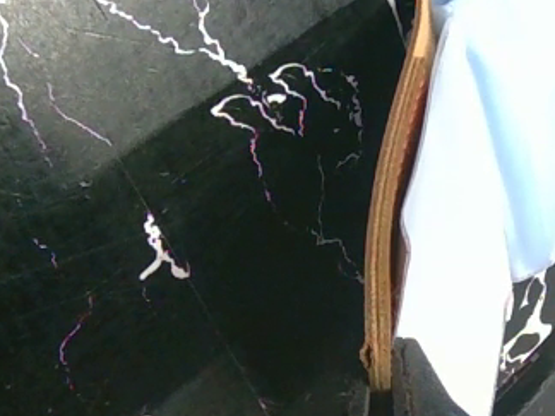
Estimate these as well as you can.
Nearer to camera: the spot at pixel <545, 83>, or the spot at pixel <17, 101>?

the spot at pixel <17, 101>

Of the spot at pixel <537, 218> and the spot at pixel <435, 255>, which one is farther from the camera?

the spot at pixel <537, 218>

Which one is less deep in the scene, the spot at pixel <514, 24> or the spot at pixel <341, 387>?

the spot at pixel <341, 387>

